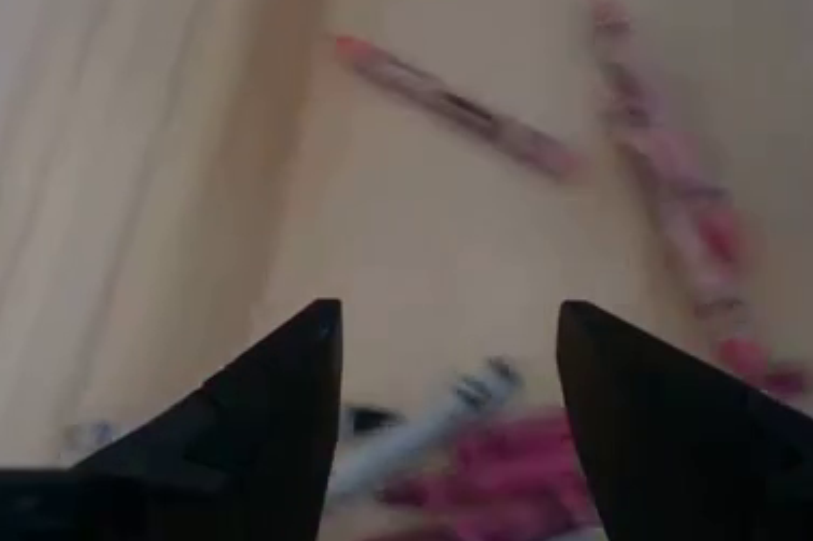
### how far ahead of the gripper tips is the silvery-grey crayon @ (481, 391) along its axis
56 mm.

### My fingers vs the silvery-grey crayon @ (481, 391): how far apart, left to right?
Right 12 mm.

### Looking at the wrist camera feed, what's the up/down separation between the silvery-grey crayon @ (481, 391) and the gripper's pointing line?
Down 48 mm.

